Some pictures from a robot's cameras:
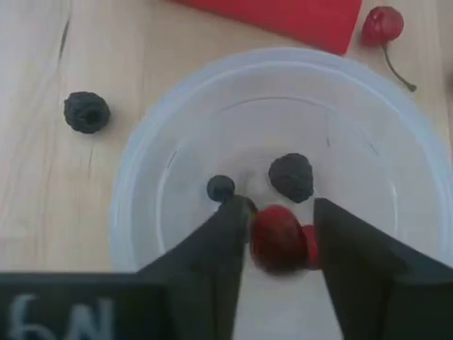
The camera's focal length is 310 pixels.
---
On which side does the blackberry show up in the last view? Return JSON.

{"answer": "left"}

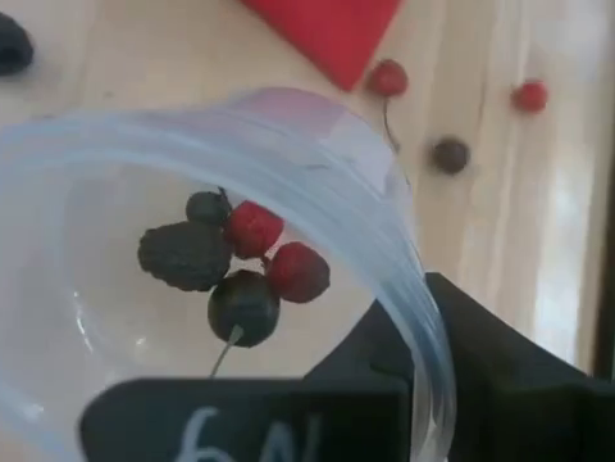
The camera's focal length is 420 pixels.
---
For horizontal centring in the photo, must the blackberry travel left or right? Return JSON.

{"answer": "right"}

